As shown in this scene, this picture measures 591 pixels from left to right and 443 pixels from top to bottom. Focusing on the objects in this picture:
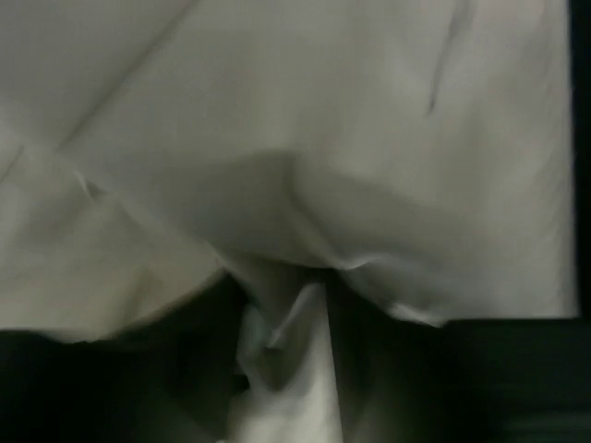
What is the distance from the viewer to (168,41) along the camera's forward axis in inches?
4.60

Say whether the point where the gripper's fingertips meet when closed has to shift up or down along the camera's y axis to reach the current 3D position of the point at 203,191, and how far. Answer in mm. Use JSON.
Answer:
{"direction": "up", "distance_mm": 28}

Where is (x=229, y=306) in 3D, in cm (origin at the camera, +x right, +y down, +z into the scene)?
(-2.0, 2.6, 11.0)

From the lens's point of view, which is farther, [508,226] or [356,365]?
[508,226]

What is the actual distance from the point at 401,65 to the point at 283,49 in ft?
0.127

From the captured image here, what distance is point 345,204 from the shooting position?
12.9cm

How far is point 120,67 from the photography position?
120 millimetres

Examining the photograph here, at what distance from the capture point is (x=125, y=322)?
0.141 m

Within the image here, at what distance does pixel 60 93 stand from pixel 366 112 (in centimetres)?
10.3

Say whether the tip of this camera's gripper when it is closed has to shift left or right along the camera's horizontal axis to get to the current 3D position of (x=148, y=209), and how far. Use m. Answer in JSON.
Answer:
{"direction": "left", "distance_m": 0.048}

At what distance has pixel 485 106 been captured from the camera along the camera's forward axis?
123mm

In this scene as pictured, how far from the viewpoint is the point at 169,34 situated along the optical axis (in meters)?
0.116

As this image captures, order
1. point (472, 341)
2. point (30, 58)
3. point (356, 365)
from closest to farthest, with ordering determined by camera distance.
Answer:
point (472, 341) → point (356, 365) → point (30, 58)

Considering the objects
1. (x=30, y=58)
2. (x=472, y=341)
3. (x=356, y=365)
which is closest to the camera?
(x=472, y=341)

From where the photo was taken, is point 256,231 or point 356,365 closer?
point 356,365

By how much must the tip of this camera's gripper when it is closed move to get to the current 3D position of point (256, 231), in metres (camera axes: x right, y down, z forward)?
(-0.009, -0.013, -0.014)

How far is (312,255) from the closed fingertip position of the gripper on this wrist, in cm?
1.7

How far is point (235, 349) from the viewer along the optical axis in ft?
0.399

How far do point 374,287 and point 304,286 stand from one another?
2.9 centimetres

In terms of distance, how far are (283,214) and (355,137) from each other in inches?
1.48

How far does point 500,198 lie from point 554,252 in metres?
0.032

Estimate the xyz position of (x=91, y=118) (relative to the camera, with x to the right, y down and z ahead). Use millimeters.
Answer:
(-70, -35, 124)

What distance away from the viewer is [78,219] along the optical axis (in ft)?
0.445

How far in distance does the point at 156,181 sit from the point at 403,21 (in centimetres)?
9.8

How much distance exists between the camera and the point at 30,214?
0.132m

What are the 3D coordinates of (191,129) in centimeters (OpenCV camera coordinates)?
(-3.6, -3.2, 12.4)
